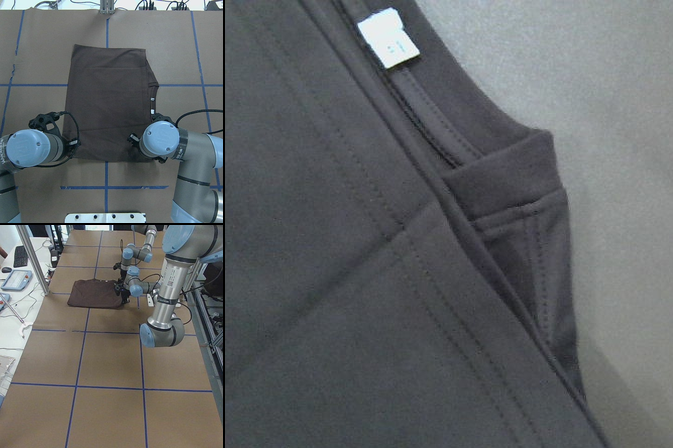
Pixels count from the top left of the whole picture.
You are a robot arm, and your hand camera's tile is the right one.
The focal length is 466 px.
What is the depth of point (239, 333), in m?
0.144
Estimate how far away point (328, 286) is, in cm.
14.4
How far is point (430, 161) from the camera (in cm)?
14.6
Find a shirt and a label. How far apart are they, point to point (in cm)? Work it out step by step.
Shirt: pixel (306, 303), depth ≈ 14.4 cm
Label: pixel (389, 38), depth ≈ 14.9 cm
Difference in the image plane ≈ 8.7 cm
Depth difference = 14.9 - 14.4 = 0.5 cm
Straight-line distance = √(difference in the image plane² + depth difference²) = √(8.7² + 0.5²) = 8.7 cm
